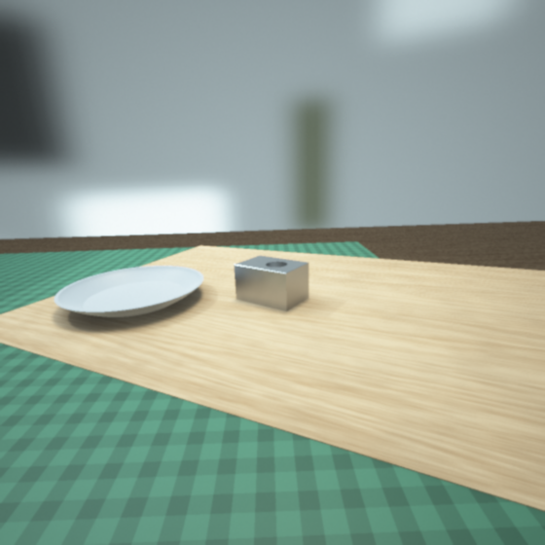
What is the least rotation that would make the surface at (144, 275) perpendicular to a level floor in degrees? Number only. 58
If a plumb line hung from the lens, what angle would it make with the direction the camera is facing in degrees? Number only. 73
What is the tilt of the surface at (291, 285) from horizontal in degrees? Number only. 90
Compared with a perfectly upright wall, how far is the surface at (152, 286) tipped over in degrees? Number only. 90
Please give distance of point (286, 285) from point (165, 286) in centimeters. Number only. 17
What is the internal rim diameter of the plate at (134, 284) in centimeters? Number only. 15
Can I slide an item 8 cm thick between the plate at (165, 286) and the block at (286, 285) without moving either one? no
